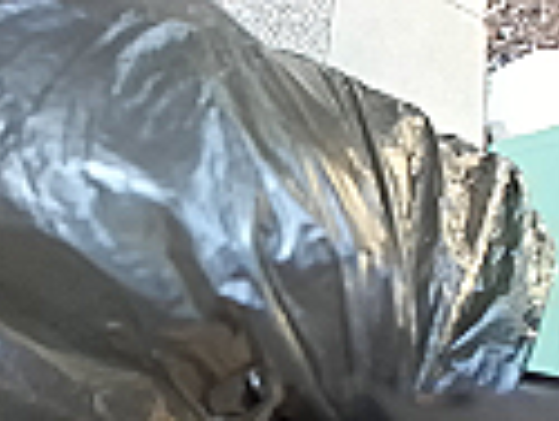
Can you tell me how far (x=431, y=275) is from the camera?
5.38 inches

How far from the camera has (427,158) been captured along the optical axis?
5.80 inches

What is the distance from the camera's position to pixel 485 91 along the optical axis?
1.287 metres

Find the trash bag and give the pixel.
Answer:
(190, 190)

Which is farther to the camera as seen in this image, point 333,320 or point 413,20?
point 413,20

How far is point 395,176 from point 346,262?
35mm

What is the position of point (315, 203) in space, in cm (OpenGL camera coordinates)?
(1.0, 0.2, -12.2)

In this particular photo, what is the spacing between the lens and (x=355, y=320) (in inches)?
4.90

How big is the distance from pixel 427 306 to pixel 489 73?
1.270 metres

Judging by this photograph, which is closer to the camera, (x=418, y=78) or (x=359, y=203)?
(x=359, y=203)

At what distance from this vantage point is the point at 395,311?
12.7 centimetres

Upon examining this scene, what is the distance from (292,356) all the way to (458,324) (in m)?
0.058

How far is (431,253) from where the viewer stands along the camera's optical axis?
0.138 metres

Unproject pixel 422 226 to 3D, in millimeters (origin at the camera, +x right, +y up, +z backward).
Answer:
(46, -5, -138)

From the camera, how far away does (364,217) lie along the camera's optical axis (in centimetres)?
12.6

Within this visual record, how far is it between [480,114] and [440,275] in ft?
4.252

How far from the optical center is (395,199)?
13.4 centimetres
